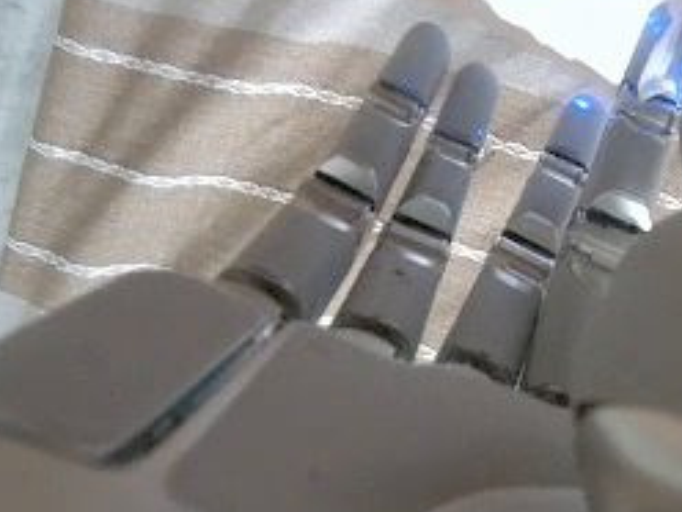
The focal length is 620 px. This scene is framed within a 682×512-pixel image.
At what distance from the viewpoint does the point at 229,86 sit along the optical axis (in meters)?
0.672

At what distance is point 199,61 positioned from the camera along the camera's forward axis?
68.5 cm

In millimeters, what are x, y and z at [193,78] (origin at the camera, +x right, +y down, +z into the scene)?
(-138, -169, 687)

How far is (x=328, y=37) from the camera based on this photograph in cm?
64.1

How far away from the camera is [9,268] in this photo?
0.845 m

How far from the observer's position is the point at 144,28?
2.352ft

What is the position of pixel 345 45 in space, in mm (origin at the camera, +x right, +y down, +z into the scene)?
(9, -198, 638)

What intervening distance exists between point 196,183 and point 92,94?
0.472 feet

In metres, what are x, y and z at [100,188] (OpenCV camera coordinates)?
(-0.237, -0.069, 0.746)

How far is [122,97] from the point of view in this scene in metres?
0.732

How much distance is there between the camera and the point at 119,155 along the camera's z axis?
729mm

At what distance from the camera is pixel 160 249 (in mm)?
759

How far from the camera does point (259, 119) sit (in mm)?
684
